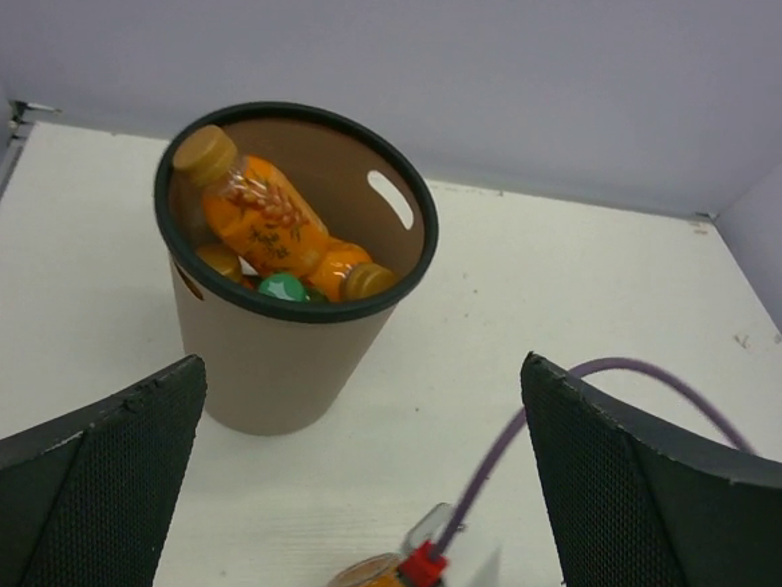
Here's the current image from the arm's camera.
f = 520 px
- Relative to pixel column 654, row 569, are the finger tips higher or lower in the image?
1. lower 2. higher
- 2.
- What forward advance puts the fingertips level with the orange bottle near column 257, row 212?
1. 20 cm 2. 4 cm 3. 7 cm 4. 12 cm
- 1.
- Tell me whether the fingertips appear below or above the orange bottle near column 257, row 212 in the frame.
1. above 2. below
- 2.
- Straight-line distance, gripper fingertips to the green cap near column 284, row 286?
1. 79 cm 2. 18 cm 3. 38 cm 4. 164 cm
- 2.
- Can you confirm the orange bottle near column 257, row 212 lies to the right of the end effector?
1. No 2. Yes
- 1.
